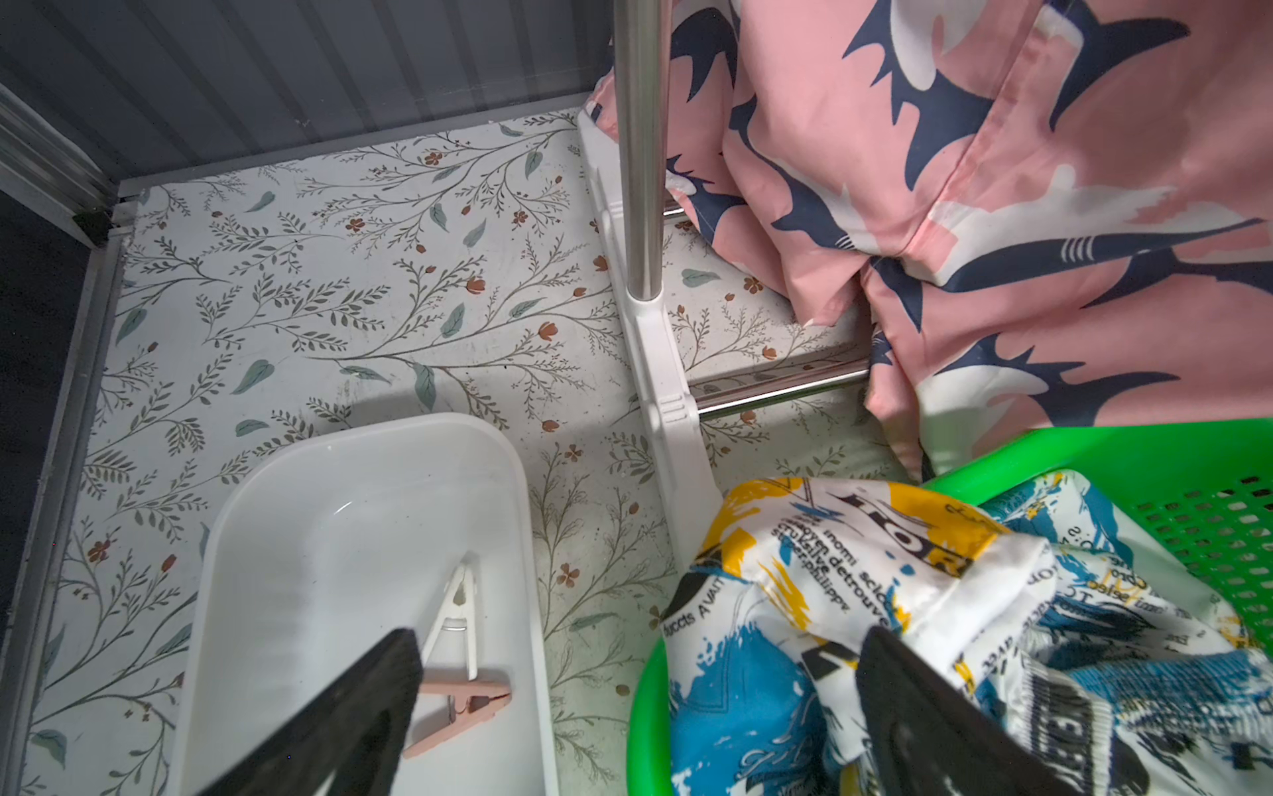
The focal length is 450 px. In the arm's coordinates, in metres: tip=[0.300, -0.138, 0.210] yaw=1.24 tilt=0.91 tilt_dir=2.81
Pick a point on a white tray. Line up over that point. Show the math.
White tray: at (342, 537)
Where the gripper would land: (636, 633)
Error right in the picture ~ -0.189 m
Error up in the picture ~ 0.054 m
Picture right, in the arm's axes = (cos(yaw), sin(yaw)) = (cos(1.24), sin(1.24)) = (0.325, 0.946)
Picture up, in the arm's axes = (-sin(yaw), cos(yaw)) = (-0.946, 0.325)
Move = error right * picture right + error up * picture up = -0.189 * (0.325, 0.946) + 0.054 * (-0.946, 0.325) = (-0.113, -0.161) m
Target = tip + move = (0.300, -0.138) + (-0.113, -0.161) = (0.187, -0.299) m
Length of the move = sqrt((-0.113)**2 + (-0.161)**2) = 0.197 m
Lined up before the move (within 0.02 m)? 0.197 >= 0.02, so no
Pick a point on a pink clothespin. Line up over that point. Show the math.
Pink clothespin: at (484, 698)
Where the gripper would land: (636, 633)
Error right in the picture ~ -0.085 m
Error up in the picture ~ -0.029 m
Picture right, in the arm's axes = (cos(yaw), sin(yaw)) = (cos(1.24), sin(1.24)) = (0.325, 0.946)
Picture up, in the arm's axes = (-sin(yaw), cos(yaw)) = (-0.946, 0.325)
Move = error right * picture right + error up * picture up = -0.085 * (0.325, 0.946) + (-0.029) * (-0.946, 0.325) = (0.000, -0.090) m
Target = tip + move = (0.300, -0.138) + (0.000, -0.090) = (0.300, -0.228) m
Length of the move = sqrt(0.000**2 + (-0.090)**2) = 0.090 m
Lined up before the move (within 0.02 m)? 0.090 >= 0.02, so no
